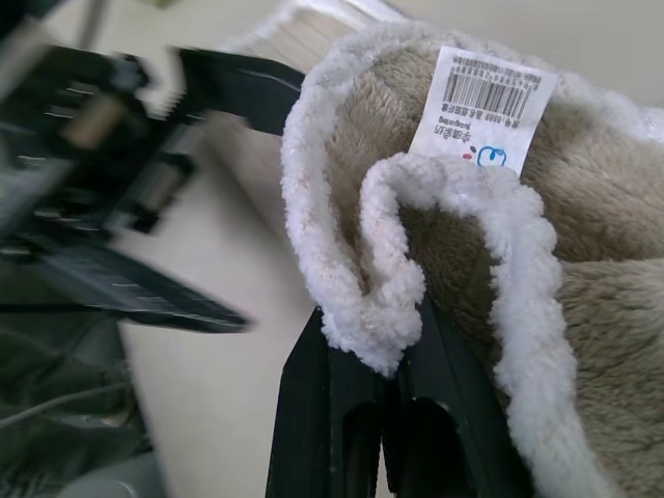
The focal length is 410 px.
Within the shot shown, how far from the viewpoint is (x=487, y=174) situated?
7.6 centimetres

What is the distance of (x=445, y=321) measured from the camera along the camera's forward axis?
67mm

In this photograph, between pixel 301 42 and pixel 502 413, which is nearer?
pixel 502 413

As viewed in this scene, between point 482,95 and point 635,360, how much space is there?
6.4 centimetres

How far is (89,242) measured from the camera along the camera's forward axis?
11.7 cm

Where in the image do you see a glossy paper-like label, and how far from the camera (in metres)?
(488, 109), 0.097 metres

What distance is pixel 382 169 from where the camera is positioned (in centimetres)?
7.6

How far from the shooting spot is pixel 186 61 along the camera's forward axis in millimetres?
142

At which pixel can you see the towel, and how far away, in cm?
(581,312), 7.6 cm

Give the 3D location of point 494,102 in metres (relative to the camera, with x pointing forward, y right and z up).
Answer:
(0.097, 0.039, 0.034)

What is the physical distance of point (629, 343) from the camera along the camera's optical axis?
0.225ft

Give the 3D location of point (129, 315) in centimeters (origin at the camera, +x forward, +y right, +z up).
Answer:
(10.3, -5.0, -1.8)

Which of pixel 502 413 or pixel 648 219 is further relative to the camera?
pixel 648 219

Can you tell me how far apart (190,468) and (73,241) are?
0.10 meters

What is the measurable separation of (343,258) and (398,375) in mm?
20

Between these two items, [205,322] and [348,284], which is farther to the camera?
[205,322]

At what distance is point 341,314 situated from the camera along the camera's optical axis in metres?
0.06

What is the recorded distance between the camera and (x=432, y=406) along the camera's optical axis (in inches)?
2.28

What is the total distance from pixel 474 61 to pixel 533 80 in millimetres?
14
